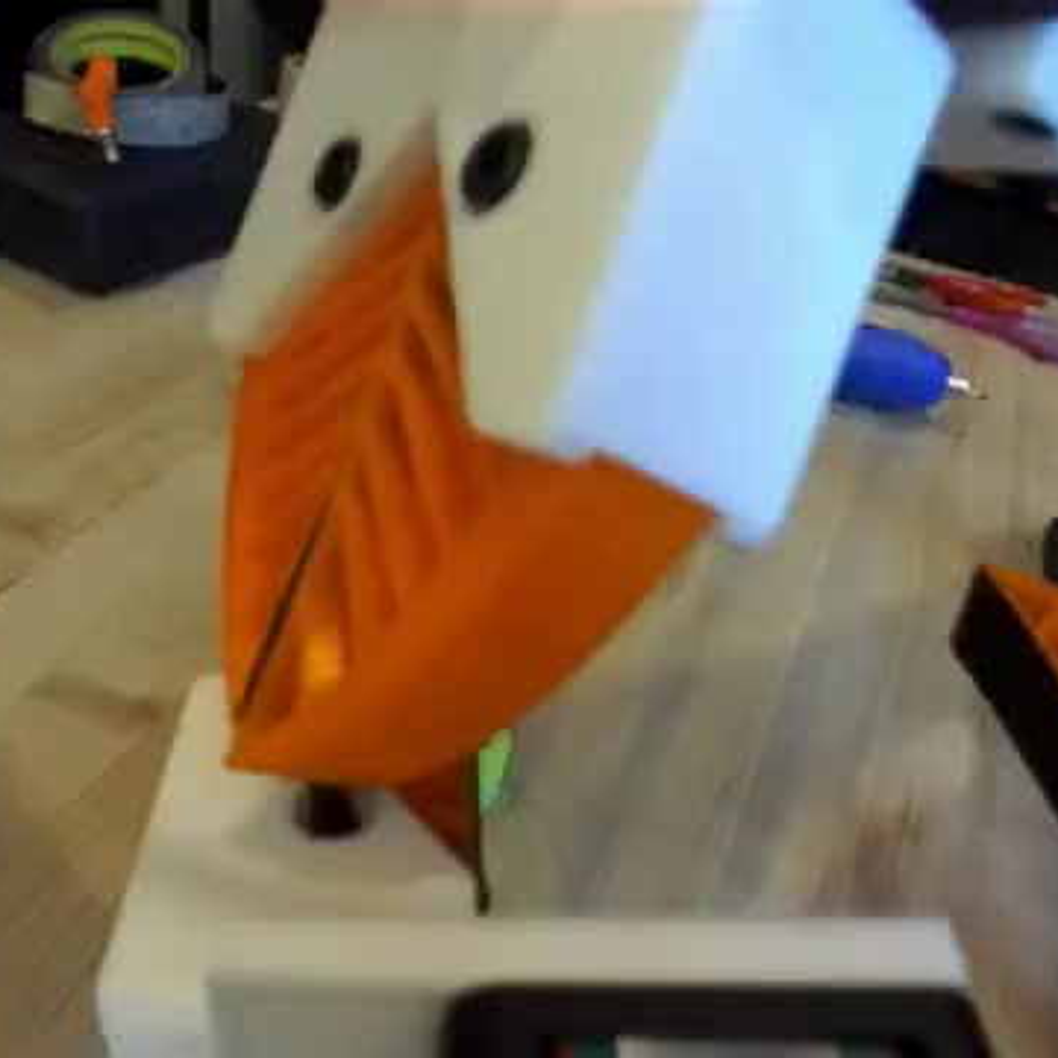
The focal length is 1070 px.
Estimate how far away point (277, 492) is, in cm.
16.6
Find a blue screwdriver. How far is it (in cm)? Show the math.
Position in the image: (900, 377)
Opposite edges: (904, 412), (923, 341)
Apparent span = √((923 - 904)² + (412 - 341)²) = 73 px
Real span ≈ 4.2 cm
Distance from the camera = focal length × real span / apparent span = 1070 × 4.2 / 73 = 61.6 cm
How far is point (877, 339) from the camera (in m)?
0.631
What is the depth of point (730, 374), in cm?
11.4
